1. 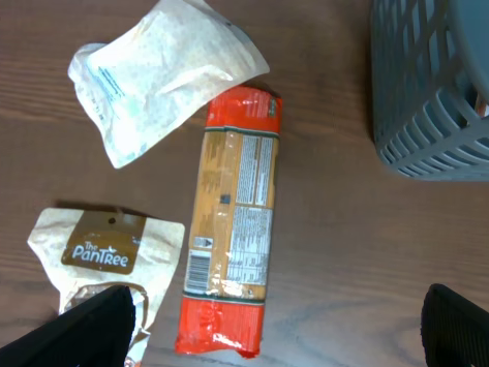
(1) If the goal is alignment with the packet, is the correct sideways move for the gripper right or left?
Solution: left
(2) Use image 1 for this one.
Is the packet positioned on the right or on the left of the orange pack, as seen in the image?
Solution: left
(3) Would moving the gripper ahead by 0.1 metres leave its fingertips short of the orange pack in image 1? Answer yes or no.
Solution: yes
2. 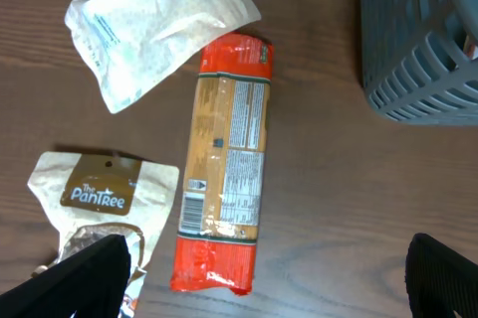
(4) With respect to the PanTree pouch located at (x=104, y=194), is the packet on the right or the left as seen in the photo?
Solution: right
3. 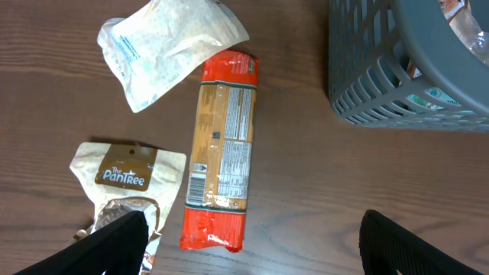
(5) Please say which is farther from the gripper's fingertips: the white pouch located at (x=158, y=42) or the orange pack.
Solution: the white pouch
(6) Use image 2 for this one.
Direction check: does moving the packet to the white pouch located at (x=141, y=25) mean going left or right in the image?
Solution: left
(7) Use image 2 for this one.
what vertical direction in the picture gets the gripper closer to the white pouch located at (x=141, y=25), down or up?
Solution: up
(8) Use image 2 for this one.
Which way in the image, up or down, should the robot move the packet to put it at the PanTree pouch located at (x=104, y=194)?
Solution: up
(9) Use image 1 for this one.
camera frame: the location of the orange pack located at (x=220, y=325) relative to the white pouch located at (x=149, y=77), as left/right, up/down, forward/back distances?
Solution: 0.084 metres to the right, then 0.263 metres down, then 0.031 metres back
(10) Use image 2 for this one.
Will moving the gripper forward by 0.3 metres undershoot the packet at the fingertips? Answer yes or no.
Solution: no
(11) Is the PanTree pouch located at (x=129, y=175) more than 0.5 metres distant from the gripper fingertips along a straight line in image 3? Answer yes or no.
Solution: no
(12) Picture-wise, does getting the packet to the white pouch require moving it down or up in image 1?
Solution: up
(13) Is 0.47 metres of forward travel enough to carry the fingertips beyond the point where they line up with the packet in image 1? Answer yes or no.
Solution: yes
